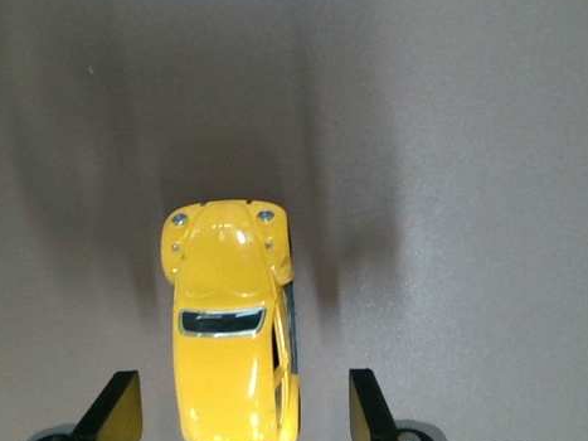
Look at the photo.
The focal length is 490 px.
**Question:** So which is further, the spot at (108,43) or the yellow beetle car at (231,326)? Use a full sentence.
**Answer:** Comparing the yellow beetle car at (231,326) and the spot at (108,43), the more distant object is the spot at (108,43).

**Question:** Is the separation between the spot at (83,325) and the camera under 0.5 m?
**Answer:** yep

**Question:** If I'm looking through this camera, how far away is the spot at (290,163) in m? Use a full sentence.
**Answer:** The range from the camera to the spot at (290,163) is 0.183 m.

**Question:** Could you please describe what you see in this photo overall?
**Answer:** A shiny yellow toy car with rounded fenders sits on a plain grey surface, seen from above. The tips of two black and yellow gripper fingers show at the bottom edge, one on each side of the car. Soft shadows fall across the surface.

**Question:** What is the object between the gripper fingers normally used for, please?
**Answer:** It is normally used for play or for display as a collectible.

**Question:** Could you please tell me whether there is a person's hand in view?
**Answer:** No, there isn't.

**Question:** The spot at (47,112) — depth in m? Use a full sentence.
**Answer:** Relative to the camera, the spot at (47,112) sits at a depth of 0.183 m.

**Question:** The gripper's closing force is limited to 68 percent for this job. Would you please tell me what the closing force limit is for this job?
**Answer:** The closing force is limited to 68 percent.

